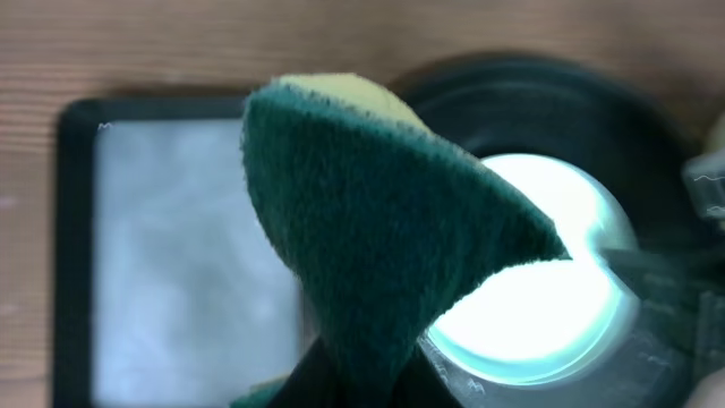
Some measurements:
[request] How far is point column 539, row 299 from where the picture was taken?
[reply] 0.318 m.
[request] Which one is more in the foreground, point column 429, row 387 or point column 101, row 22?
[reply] Point column 429, row 387.
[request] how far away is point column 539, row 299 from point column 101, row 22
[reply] 0.453 m.
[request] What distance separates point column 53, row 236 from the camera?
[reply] 0.272 m.
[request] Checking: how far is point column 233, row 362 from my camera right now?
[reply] 0.307 m.
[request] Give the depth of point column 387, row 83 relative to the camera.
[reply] 0.324 m.
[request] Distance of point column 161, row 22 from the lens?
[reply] 0.320 m.
